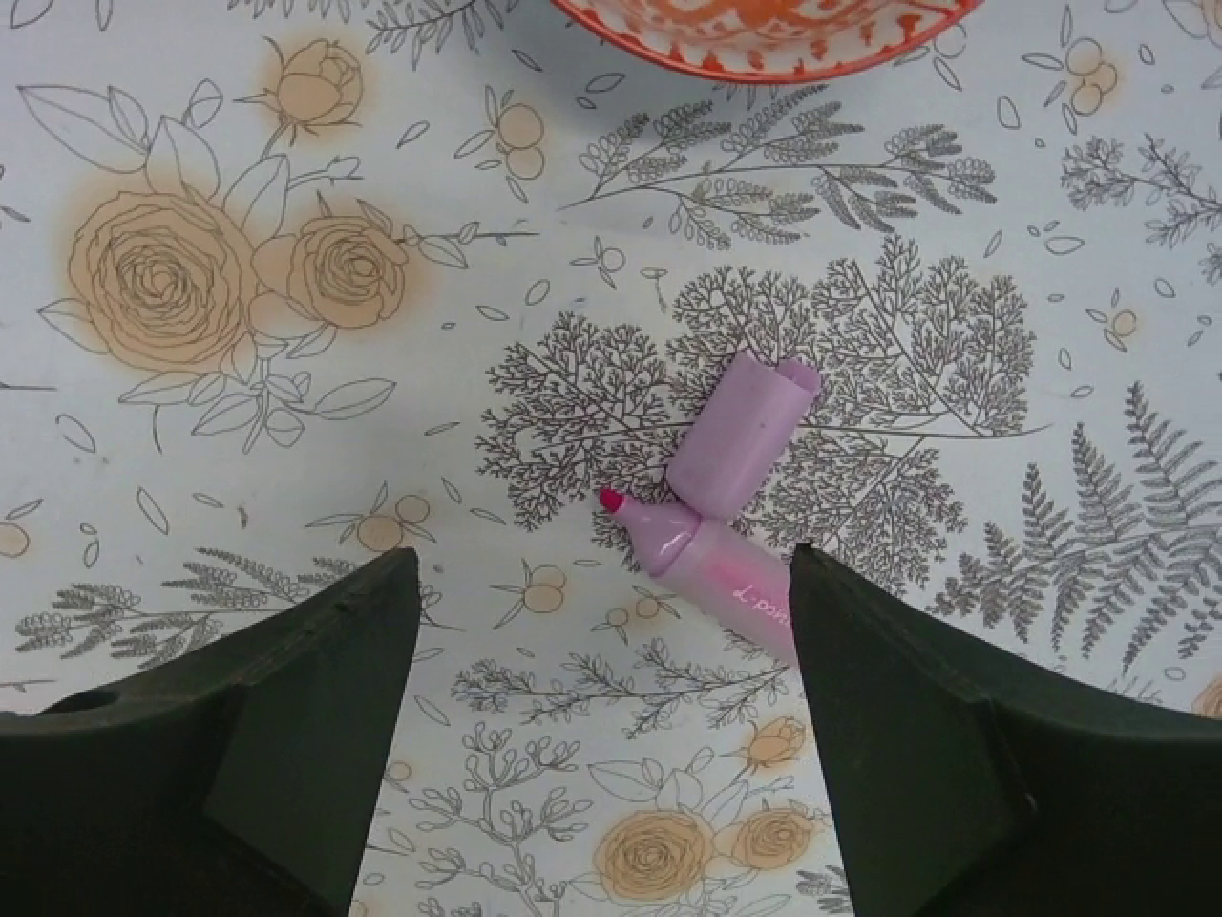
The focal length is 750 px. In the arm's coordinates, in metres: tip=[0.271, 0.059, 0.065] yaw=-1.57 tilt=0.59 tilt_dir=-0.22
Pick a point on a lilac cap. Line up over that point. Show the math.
Lilac cap: at (743, 436)
Spot straight below the gripper: (578, 480)
Gap right in the picture ≈ 0.038 m
Gap up in the picture ≈ 0.015 m
Picture right, in the arm's axes = (cos(yaw), sin(yaw)) = (cos(-1.57), sin(-1.57)) = (0.001, -1.000)
Picture up, in the arm's axes = (-sin(yaw), cos(yaw)) = (1.000, 0.001)
Move = gap right × picture right + gap up × picture up = 0.038 × (0.001, -1.000) + 0.015 × (1.000, 0.001) = (0.015, -0.038) m
Target = tip + move = (0.271, 0.059) + (0.015, -0.038) = (0.286, 0.021) m
Distance to move = √(0.015² + (-0.038)²) = 0.041 m
Lined up to begin with (within 0.02 m)? 0.041 ≥ 0.02, so no
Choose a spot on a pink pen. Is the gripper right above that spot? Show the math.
Pink pen: at (722, 575)
Spot straight below the gripper: (578, 480)
Gap right in the picture ≈ 0.036 m
Gap up in the picture ≈ -0.024 m
Picture right, in the arm's axes = (cos(yaw), sin(yaw)) = (cos(-1.57), sin(-1.57)) = (0.001, -1.000)
Picture up, in the arm's axes = (-sin(yaw), cos(yaw)) = (1.000, 0.001)
Move = gap right × picture right + gap up × picture up = 0.036 × (0.001, -1.000) + (-0.024) × (1.000, 0.001) = (-0.024, -0.036) m
Target = tip + move = (0.271, 0.059) + (-0.024, -0.036) = (0.247, 0.023) m
Distance to move = √((-0.024)² + (-0.036)²) = 0.043 m
Lined up (within 0.02 m)? 0.043 ≥ 0.02, so no
